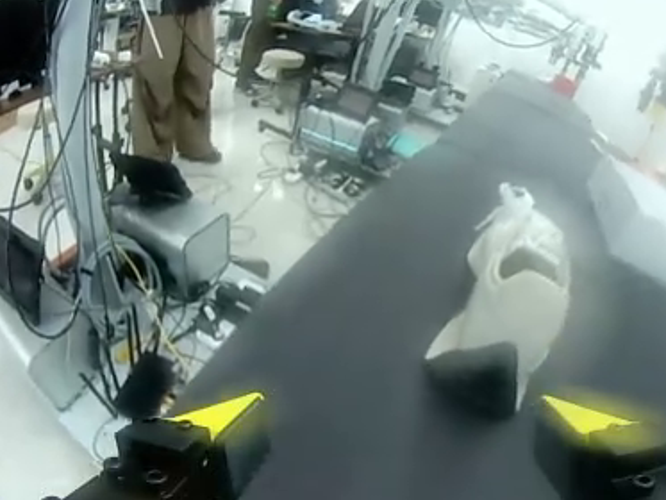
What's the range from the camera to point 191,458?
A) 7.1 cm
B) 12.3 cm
A)
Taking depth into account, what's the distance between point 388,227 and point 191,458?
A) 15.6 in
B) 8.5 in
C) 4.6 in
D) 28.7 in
A)
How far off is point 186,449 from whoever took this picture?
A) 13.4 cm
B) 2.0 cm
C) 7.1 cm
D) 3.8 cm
C)
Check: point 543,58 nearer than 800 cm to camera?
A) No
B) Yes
B)
